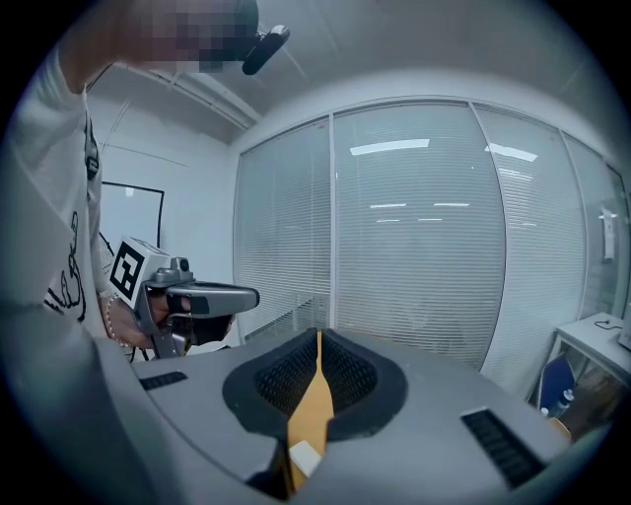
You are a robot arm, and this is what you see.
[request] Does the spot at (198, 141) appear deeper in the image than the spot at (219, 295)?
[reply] yes
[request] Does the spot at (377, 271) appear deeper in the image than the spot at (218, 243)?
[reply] no
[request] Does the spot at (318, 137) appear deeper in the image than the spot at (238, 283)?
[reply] no
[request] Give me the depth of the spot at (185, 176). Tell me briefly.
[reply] Depth: 1.22 m.
